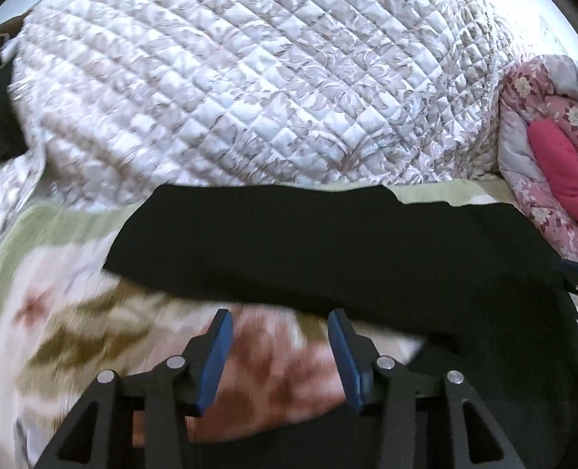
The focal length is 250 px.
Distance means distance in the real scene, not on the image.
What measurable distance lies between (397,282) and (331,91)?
25.3 centimetres

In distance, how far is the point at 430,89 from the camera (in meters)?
0.275

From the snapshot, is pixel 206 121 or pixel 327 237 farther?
pixel 206 121

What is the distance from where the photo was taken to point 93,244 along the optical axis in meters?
0.213

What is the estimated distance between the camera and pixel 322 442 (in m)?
0.114

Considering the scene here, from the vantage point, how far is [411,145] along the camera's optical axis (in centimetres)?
34.4

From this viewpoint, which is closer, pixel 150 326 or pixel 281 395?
pixel 281 395

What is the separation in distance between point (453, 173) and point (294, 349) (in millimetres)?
445

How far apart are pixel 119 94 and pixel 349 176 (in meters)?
0.346

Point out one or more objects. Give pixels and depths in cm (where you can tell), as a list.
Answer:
- white quilted cover [262, 87]: 27.3 cm
- flowered blanket [61, 315]

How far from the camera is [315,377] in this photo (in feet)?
0.511

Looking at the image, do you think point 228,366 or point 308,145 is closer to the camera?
point 228,366

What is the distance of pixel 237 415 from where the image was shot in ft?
0.419

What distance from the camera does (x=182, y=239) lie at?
0.663 ft

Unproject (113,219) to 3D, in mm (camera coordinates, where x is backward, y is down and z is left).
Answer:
(-253, -22, 221)

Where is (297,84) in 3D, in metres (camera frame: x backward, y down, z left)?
(-0.280, -0.197, -0.012)

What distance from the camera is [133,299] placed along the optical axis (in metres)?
0.179

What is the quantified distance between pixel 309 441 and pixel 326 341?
0.083 metres
